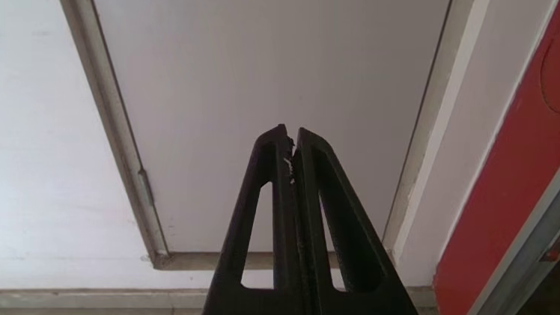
What's the depth to the point at <81, 0>? Tell me briefly.
=> Looks like 68.0 cm.
Measure how far the point at <410, 206> and the point at <7, 152> are from each other. Tell me briefly.
=> Somewhere around 78.6 cm.
From this vantage point, how far off is the point at <7, 152>? Tell me briefly.
=> Roughly 84.9 cm.
Which sits further from the lens, the point at <516, 49> or the point at <350, 114>? Answer in a sentence.
=> The point at <350, 114> is more distant.
Depth of the point at <210, 164> from the viewer? Tell me briefly.
=> Roughly 93.8 cm from the viewpoint.
distance from camera to the point at <462, 54>? Tell me briefly.
=> Estimated at 75.6 cm.
Report the depth value at the point at <410, 206>. Tell me briefly.
=> 102.2 cm from the camera.
